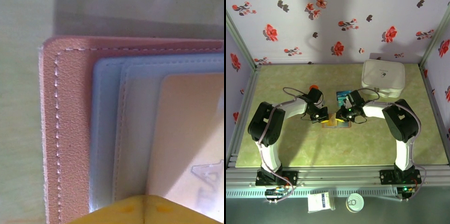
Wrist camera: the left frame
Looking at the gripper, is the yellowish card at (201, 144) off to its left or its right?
For the yellowish card at (201, 144), it's right.

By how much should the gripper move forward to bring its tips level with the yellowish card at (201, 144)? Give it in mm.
Looks like 8 millimeters.

